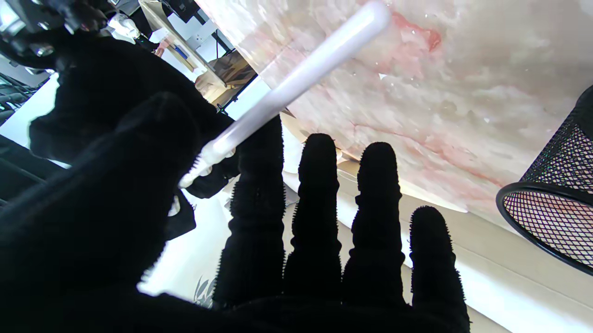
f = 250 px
**Question:** In terms of distance from the camera, does point column 312, row 24 exceed point column 434, row 58? Return a boolean.
**Answer:** true

**Question:** In terms of distance from the camera, does point column 476, row 293 exceed point column 540, row 116? Return a boolean.
**Answer:** true

**Question:** In terms of distance from the camera, does point column 535, row 78 exceed point column 447, row 287? Return a boolean.
**Answer:** true

**Question:** Less than 64 centimeters from the camera: is that where point column 443, row 196 is? Return a boolean.
**Answer:** true

**Question:** Any idea how far point column 476, row 293 is from point column 443, row 196? A rough figure will do.
**Answer:** around 18 centimeters

